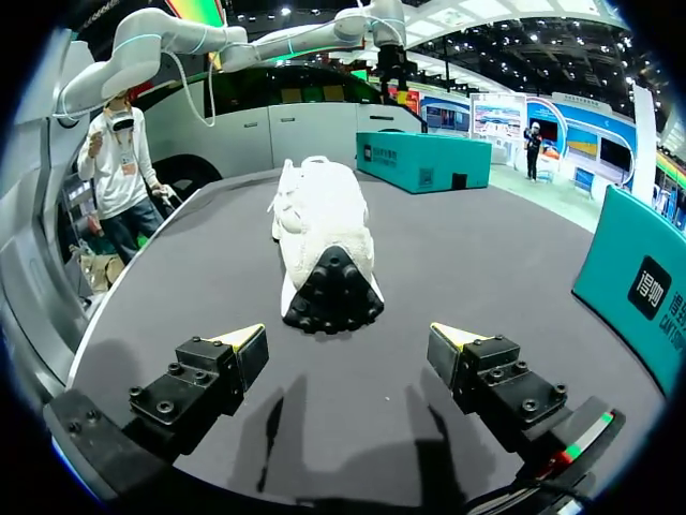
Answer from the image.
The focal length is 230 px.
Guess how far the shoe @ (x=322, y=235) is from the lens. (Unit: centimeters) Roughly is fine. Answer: 16 centimeters
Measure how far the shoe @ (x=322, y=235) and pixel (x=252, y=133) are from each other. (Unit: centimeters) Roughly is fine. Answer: 257 centimeters
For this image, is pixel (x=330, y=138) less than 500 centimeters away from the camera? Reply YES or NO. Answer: YES
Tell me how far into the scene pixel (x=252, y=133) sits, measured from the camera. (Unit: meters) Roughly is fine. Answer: 2.15 meters
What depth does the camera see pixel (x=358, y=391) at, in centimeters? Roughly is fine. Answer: 13 centimeters
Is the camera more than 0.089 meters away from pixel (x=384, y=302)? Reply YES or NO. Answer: YES
